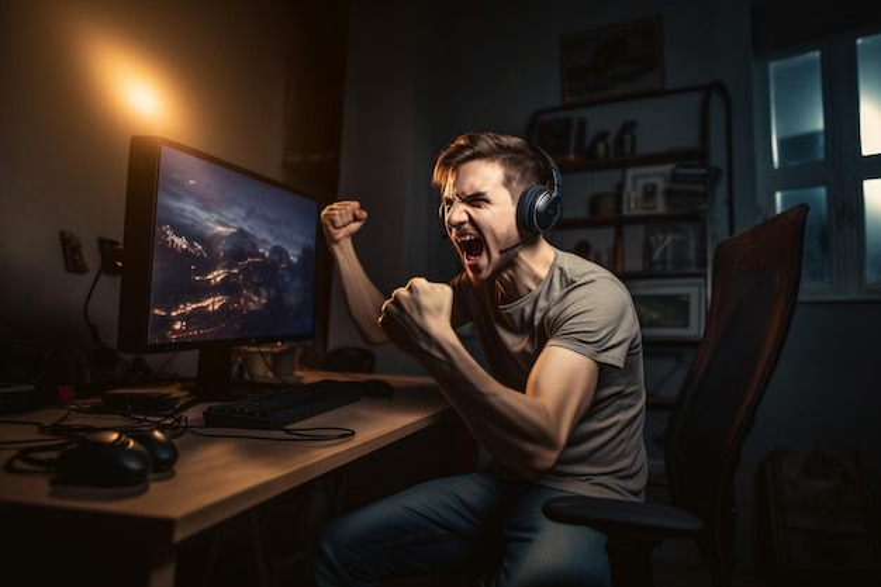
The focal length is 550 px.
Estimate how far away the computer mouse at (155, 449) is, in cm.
67.4
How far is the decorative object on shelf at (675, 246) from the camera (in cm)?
271.5
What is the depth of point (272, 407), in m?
1.03
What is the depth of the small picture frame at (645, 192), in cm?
285.9
